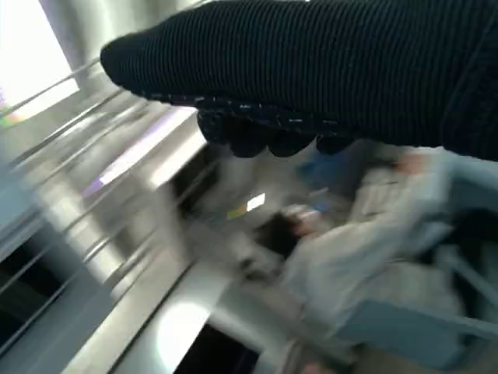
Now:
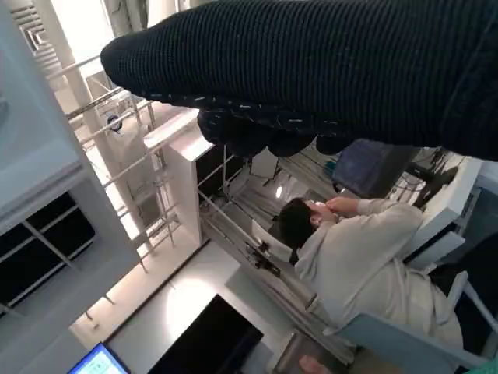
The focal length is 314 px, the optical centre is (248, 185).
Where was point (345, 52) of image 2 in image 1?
on the gripper
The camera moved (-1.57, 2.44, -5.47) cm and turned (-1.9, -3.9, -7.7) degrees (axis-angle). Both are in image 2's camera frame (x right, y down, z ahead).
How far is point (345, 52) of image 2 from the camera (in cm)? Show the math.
Same point in image 1: it moves with the camera, so can't triangulate
Depth by eye ≈ 5.8 cm
